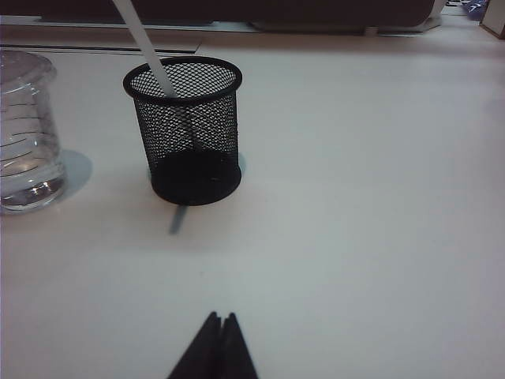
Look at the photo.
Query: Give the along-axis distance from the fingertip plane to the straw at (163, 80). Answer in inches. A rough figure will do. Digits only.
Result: 7
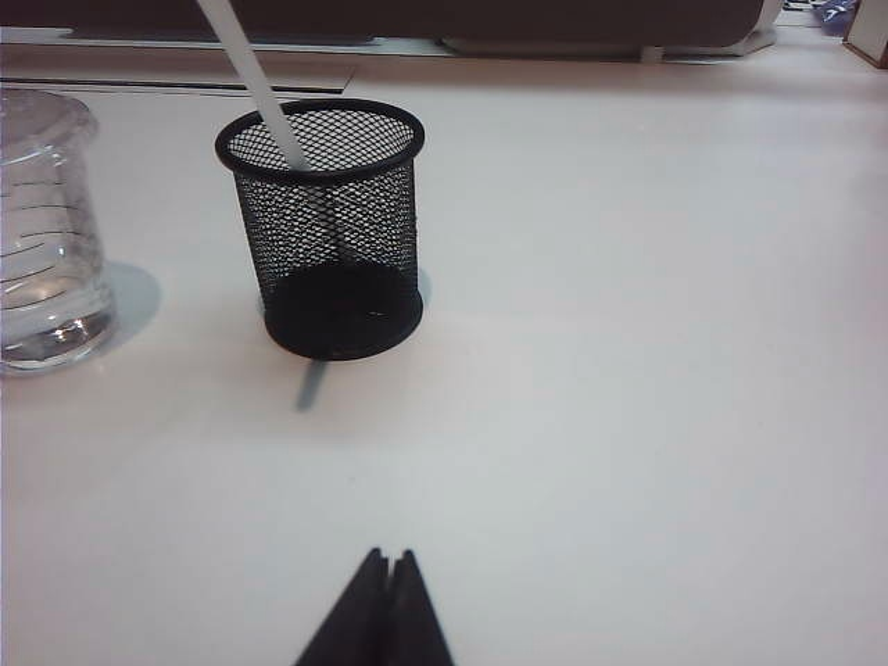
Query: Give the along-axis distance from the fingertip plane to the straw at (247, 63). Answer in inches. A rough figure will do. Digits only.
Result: 6
